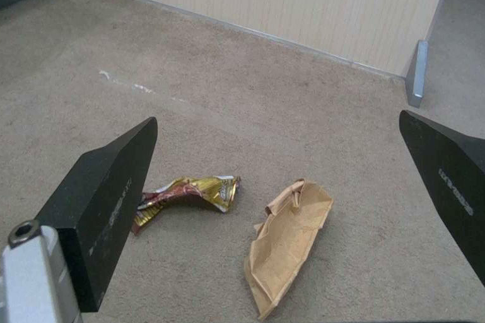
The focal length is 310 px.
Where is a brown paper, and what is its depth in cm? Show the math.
Pixel: (281, 246)
Endpoints: (257, 233), (304, 260)
Apparent span = √((304 - 257)² + (260 - 233)²) = 54 px
True span ≈ 8.1 cm
Depth = focal length · true span / apparent span = 310 · 8.1 / 54 = 46.5 cm
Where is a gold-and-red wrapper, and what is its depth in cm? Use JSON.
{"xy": [216, 190], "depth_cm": 51.8}
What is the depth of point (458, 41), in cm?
146.2
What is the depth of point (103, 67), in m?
0.790
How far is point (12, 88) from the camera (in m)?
0.676
